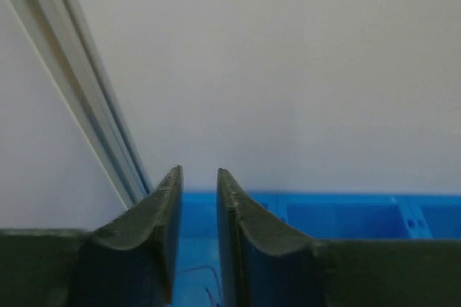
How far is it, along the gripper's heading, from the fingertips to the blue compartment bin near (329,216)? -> 90 millimeters from the fingertips.
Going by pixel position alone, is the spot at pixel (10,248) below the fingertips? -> Yes.
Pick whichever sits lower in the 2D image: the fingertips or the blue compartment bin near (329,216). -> In the 2D image, the blue compartment bin near (329,216) appears lower than the fingertips.
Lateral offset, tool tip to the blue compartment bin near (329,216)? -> Best guess: 164 millimeters to the right.
